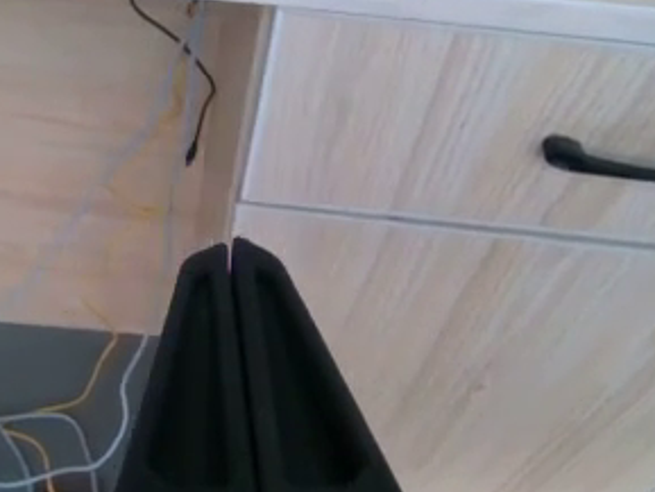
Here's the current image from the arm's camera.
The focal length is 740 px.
Prompt: closest to cam between the point at (402, 196) and the point at (282, 41)? Tell me briefly.
Response: The point at (282, 41) is closer to the camera.

Prompt: Of the point at (60, 334) and the point at (572, 411), which has the smaller depth? Tell me briefly.
Response: The point at (572, 411) is in front.

Prompt: Q: distance between the point at (572, 411) and the point at (402, 196)? Tell me briefly.
Response: 11.2 inches or so.

Prompt: Determine whether the point at (409, 397) or the point at (307, 257) is closer to the camera. Tell me briefly.
Response: The point at (307, 257) is nearer.

Prompt: I need to know if the point at (492, 48) is closer than 6.7 inches to the camera.
Response: No

Prompt: The point at (60, 334) to the point at (492, 48), how far? Tell me briefly.
Response: Looks like 40.6 inches.

Prompt: For the log: distance between the point at (409, 397) and the point at (282, 41)? Tell me briefly.
Response: That's roughly 13.0 inches.

